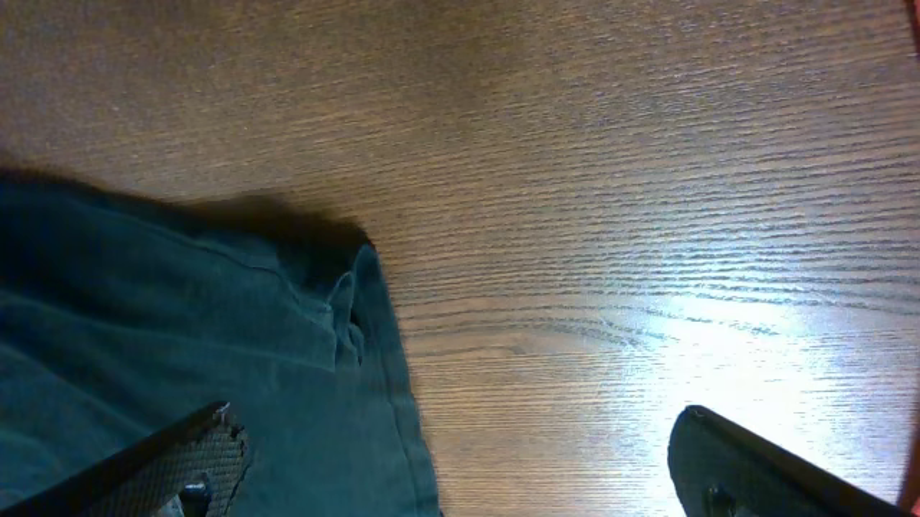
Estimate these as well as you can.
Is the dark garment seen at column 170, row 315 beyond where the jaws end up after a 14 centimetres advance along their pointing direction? No
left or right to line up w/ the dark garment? Left
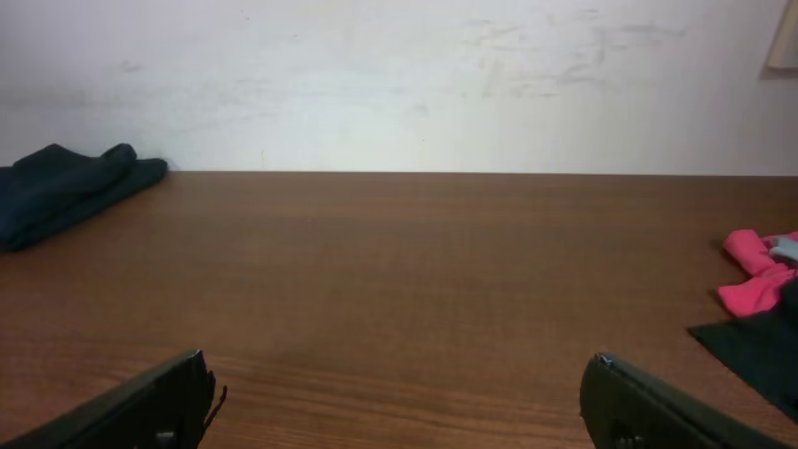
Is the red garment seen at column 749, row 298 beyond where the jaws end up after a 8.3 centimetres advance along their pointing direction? Yes
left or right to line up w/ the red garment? Right
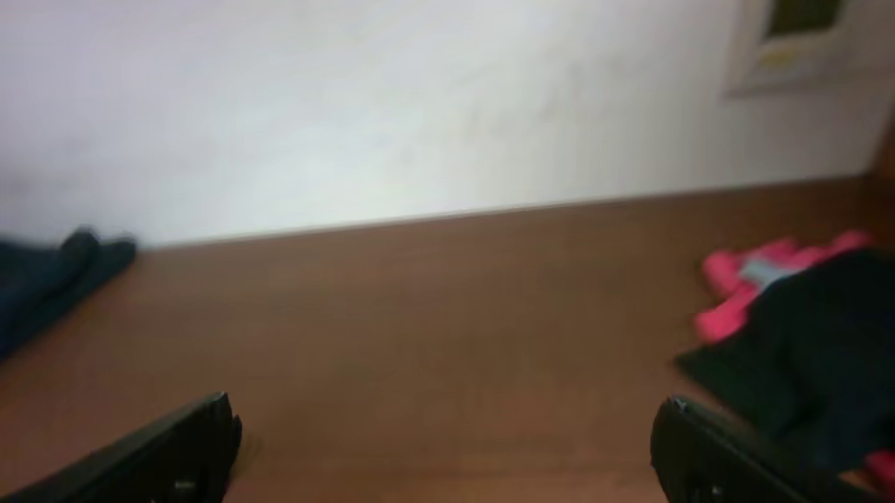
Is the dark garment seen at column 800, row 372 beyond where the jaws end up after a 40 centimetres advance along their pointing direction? No
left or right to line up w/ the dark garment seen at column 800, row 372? Right
